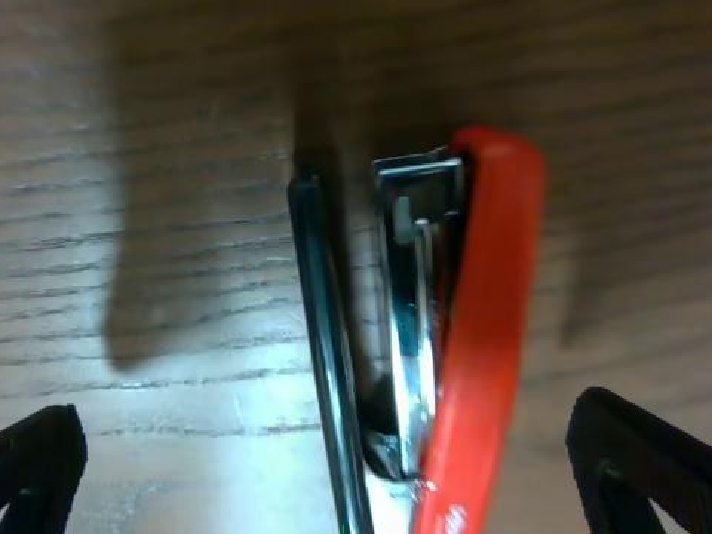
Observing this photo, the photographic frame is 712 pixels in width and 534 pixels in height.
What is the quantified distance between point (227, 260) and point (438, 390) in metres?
0.049

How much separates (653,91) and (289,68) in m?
0.066

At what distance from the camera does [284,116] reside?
0.087 meters

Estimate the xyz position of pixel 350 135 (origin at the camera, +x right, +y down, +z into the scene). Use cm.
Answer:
(-0.1, -2.4, 9.0)

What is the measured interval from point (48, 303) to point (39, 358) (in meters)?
0.016

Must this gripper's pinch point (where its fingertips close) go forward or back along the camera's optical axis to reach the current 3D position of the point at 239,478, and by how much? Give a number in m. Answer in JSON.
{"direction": "forward", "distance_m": 0.030}

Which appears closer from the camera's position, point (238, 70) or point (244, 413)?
point (238, 70)

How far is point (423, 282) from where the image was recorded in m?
0.087

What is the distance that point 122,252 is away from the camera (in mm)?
95

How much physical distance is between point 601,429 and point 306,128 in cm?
7.5

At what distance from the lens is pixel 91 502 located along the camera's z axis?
4.90 inches

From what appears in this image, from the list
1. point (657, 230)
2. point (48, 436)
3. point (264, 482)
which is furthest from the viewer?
point (264, 482)

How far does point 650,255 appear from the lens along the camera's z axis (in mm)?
106

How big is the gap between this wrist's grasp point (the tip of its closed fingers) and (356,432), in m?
0.016

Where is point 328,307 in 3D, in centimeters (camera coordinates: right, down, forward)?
(-0.6, 0.8, 9.6)

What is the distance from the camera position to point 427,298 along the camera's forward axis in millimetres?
88

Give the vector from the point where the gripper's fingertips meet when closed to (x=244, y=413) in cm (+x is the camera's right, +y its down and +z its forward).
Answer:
(-1.8, 0.1, 2.1)

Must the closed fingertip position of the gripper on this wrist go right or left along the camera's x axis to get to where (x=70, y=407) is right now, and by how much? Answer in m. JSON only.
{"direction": "left", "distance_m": 0.045}

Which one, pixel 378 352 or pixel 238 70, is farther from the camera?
pixel 378 352

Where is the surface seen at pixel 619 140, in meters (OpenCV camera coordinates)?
(0.049, -0.024, 0.095)

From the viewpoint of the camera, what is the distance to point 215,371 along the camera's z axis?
110 mm

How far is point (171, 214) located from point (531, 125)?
0.232 feet

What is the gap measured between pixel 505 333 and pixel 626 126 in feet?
0.150

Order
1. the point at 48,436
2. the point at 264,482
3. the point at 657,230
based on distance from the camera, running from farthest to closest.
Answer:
the point at 264,482, the point at 657,230, the point at 48,436

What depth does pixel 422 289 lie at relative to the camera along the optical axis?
8.8 cm

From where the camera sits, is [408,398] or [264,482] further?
[264,482]

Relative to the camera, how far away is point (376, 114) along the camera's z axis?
89 mm
